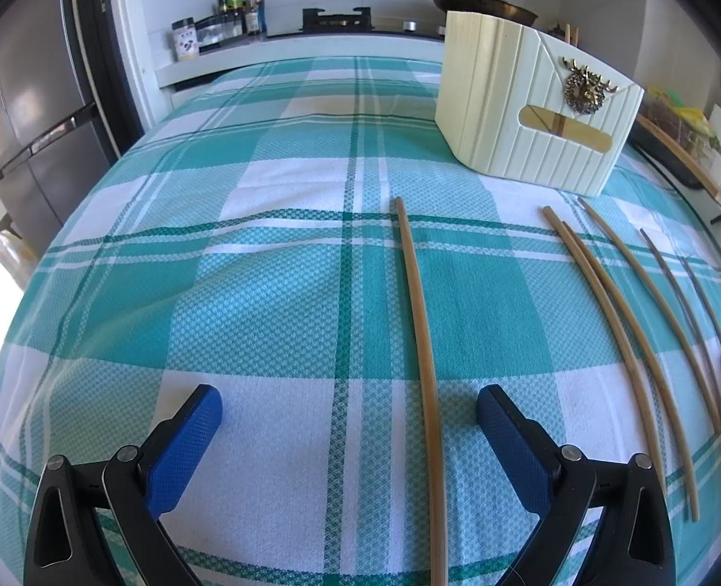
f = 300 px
**Question:** Give the depth of the cream ribbed holder box seen at (536, 103) relative to the camera.
**Answer:** 151mm

**Question:** What's the depth to the spot at pixel (368, 461)?
**Answer:** 94mm

**Question:** Is the spot at pixel (417, 492) farther from the camera than the spot at pixel (543, 454)? (Y/N)
**Answer:** Y

**Question:** Quick one: depth of the spot at pixel (209, 241)?
**Answer:** 156mm

**Question:** What's the depth to the spot at pixel (327, 447)?
**Answer:** 97mm

**Question:** Looking at this photo, what's the depth of the spot at pixel (383, 506)?
**Answer:** 84mm

**Question:** What is the direct line distance between the cream ribbed holder box seen at (536, 103) and the spot at pixel (383, 506)?
**Answer:** 243mm

**Question:** Please tell me the depth of the spot at pixel (446, 131) as seen from the camera.
**Answer:** 235mm

